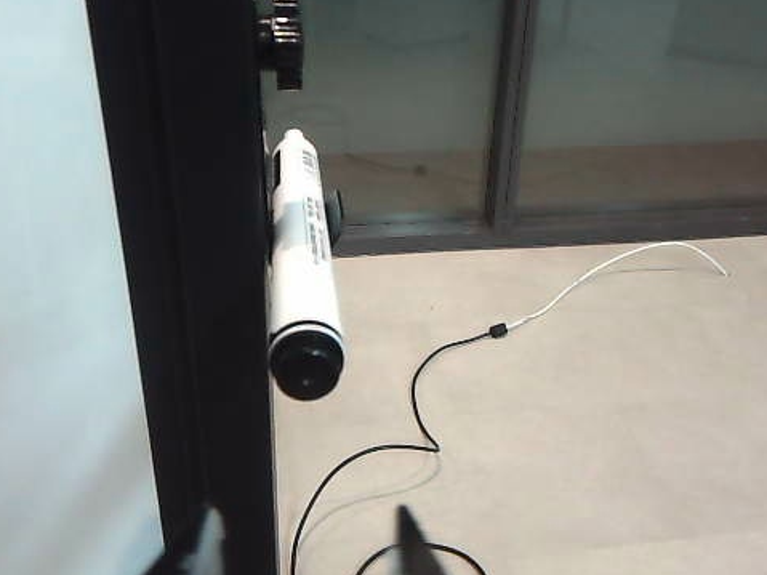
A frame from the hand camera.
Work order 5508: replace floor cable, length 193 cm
### The marker pen at (x=300, y=253) closer than 5 centimeters to the fingertips? Return JSON.
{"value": false}

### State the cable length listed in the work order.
193 cm

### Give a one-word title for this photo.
Marker

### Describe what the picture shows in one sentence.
A white marker with a black end rests against a black frame, above a pale floor where a black and white cable lies near glass panels.

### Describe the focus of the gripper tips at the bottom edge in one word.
Blurry

